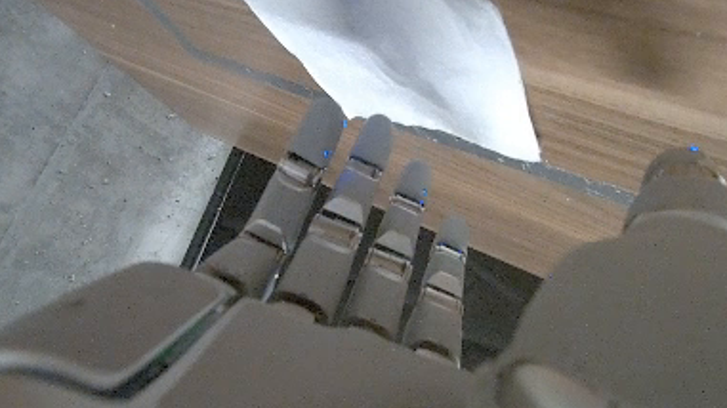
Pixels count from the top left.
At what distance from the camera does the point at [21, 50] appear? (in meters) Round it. 0.47
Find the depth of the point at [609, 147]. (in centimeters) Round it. 19
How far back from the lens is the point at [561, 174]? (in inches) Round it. 9
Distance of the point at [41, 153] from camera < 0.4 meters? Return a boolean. False
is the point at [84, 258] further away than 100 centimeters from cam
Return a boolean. False
